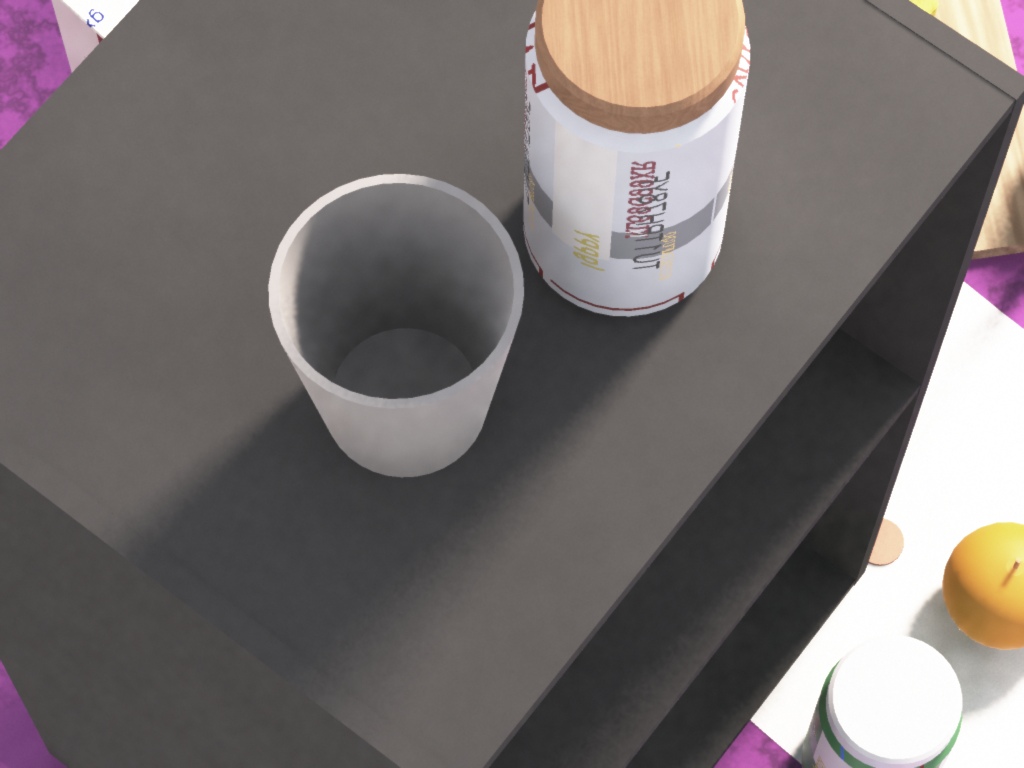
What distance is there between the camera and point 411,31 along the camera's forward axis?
3.499ft

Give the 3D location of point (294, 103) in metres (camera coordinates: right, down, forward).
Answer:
(-0.073, -0.095, 1.056)

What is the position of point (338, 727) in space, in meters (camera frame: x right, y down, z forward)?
(-0.055, 0.108, 0.986)

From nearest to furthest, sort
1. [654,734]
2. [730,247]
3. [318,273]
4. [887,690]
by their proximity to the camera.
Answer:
[318,273] → [730,247] → [887,690] → [654,734]

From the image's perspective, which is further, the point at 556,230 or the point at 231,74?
the point at 231,74

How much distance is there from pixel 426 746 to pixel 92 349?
6.83 inches

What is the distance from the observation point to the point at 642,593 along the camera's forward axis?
4.152 feet

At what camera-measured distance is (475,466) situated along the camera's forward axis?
100.8 centimetres

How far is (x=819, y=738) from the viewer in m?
1.437

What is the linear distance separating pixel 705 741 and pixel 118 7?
44.8cm

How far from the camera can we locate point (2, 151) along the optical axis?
1050 mm

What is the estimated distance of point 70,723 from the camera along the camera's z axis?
1.385 meters

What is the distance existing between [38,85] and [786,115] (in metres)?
0.692

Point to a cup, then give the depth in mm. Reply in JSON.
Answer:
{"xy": [398, 317], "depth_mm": 1015}

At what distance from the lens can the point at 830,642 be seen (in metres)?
1.539

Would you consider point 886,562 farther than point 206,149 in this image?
Yes

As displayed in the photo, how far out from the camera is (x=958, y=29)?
1.653 meters

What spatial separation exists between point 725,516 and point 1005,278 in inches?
15.32
